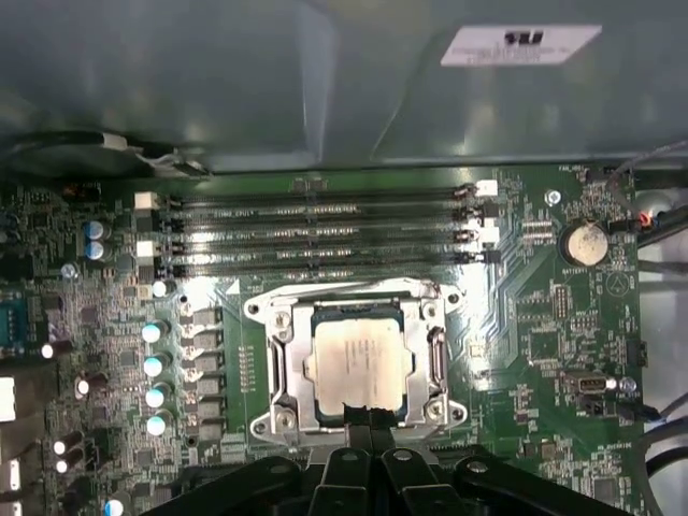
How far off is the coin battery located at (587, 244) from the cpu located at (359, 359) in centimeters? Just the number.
12.3
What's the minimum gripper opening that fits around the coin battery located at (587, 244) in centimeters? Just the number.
2.3
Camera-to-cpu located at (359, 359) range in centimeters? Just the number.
19.5
